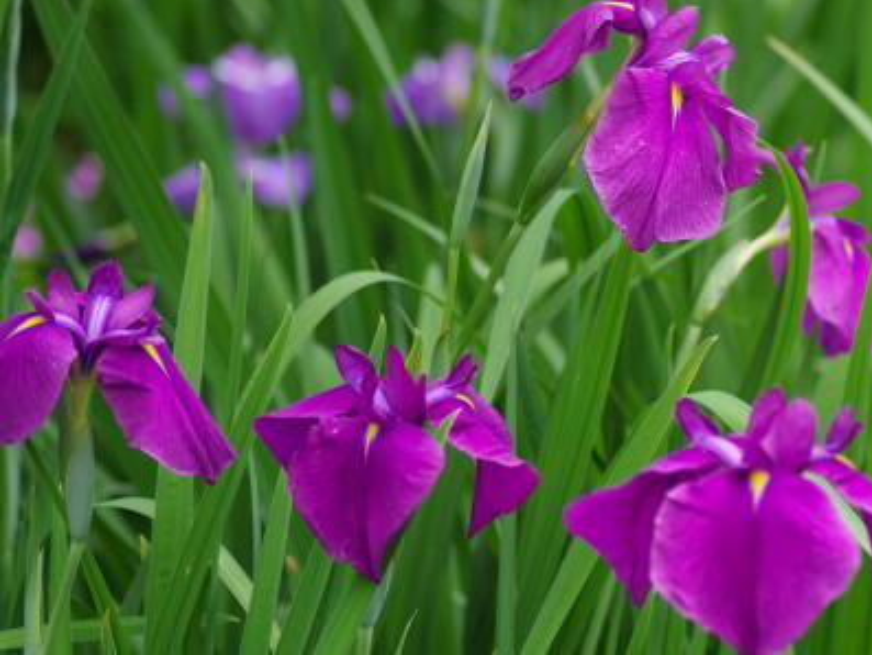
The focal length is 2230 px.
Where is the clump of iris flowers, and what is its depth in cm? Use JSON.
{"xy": [758, 526], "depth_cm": 68.0}
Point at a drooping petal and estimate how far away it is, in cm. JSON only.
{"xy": [752, 557], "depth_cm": 67.7}
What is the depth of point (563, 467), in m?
0.879
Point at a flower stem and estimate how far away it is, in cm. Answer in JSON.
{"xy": [77, 456], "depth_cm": 77.0}
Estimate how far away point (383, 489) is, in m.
0.724
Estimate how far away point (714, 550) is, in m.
0.677
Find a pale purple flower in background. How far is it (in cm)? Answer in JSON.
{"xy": [258, 93], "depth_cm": 156.4}
